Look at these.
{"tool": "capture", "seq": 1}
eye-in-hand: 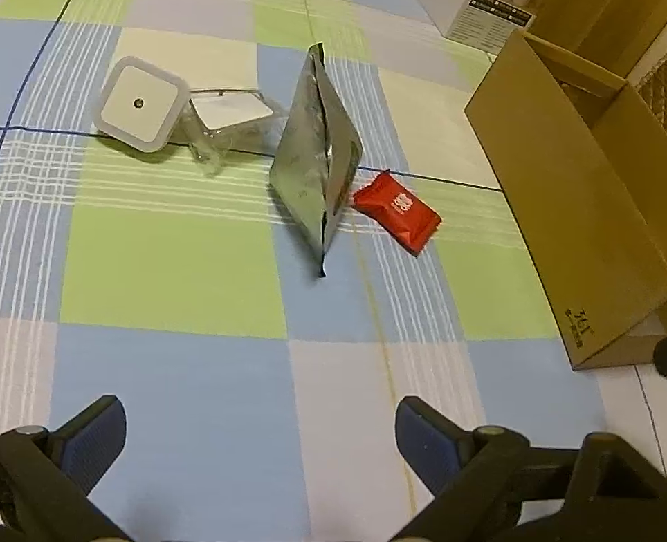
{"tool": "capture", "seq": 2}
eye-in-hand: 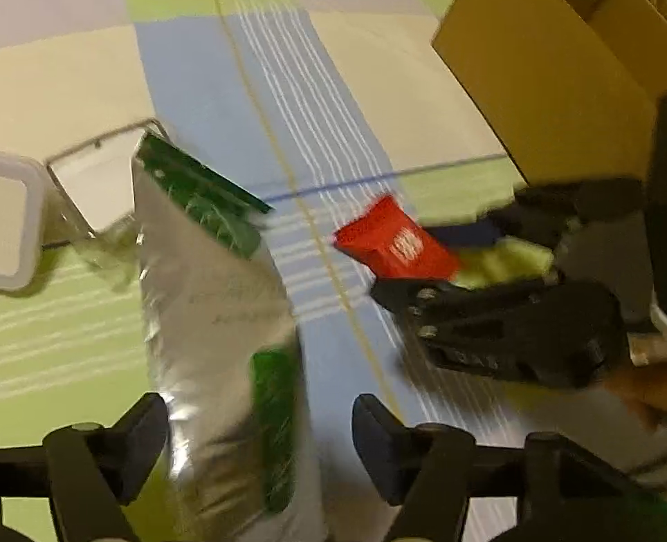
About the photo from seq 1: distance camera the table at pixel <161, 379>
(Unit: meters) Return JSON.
{"result_m": 0.290}
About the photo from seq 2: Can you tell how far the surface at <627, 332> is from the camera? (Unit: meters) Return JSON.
{"result_m": 0.177}
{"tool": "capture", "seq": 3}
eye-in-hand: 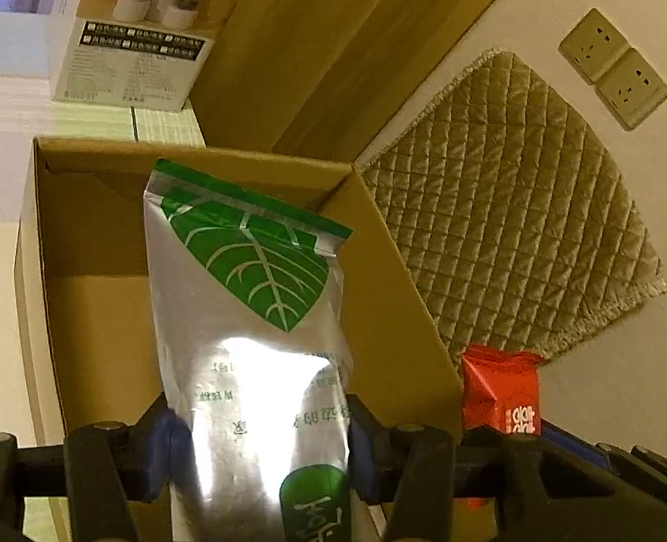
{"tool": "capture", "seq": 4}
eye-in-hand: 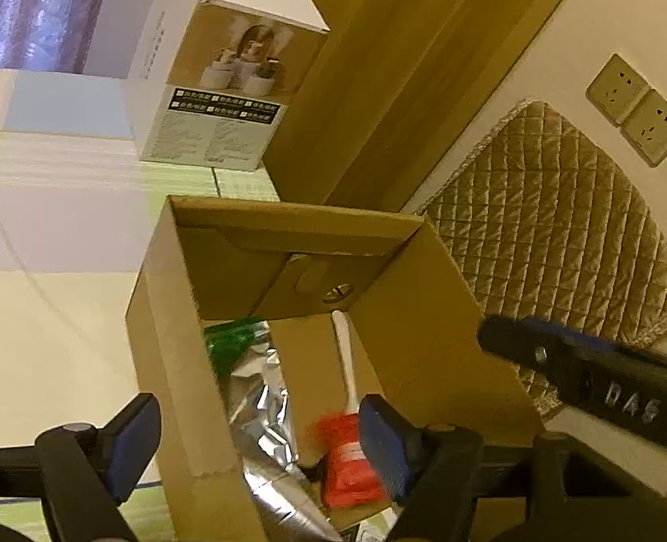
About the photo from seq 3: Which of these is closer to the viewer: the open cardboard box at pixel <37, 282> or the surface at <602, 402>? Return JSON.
{"result": "open cardboard box at pixel <37, 282>"}
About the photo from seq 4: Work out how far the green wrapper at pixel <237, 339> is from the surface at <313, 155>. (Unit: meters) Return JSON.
{"result_m": 0.526}
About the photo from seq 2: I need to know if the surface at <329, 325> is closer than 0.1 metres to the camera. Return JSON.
{"result": false}
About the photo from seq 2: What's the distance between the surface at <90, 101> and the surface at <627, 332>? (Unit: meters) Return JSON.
{"result_m": 0.319}
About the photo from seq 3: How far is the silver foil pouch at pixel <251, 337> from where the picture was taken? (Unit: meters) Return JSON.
{"result_m": 0.137}
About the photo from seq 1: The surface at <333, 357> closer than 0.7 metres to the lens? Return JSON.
{"result": true}
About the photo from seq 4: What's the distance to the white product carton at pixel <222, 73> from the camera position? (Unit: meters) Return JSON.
{"result_m": 0.433}
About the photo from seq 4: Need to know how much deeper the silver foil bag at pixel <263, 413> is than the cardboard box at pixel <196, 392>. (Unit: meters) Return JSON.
{"result_m": 0.088}
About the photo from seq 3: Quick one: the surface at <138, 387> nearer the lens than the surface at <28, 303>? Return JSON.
{"result": false}
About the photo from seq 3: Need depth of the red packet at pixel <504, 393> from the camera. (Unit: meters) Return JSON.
{"result_m": 0.203}
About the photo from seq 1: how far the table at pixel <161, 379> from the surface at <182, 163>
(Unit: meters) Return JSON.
{"result_m": 0.182}
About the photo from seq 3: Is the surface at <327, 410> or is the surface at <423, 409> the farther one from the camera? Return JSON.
{"result": "surface at <423, 409>"}
